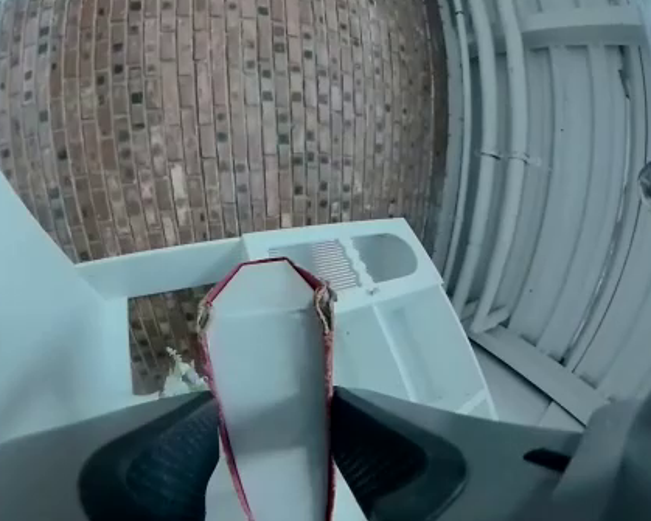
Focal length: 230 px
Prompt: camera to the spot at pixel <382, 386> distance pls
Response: 70.3 centimeters

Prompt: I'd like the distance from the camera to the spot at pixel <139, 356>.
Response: 84.5 centimeters

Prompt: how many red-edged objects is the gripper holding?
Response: The gripper is holding one red-edged object.

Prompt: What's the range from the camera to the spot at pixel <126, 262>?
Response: 51.9 centimeters

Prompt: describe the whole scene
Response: Two dark gripper fingers hold a pale, elongated object with a red edge and frayed-looking corners. Behind it is a white molded unit with a ridged panel, recessed sections and a rectangular opening. A brick surface fills the upper left and middle, and pale pipes run beside a grey-white paneled surface on the right.

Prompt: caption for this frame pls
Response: A gripper holds a pale, red-edged object above a white molded unit, with a brick surface behind it.

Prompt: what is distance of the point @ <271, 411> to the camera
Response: 7.9 centimeters

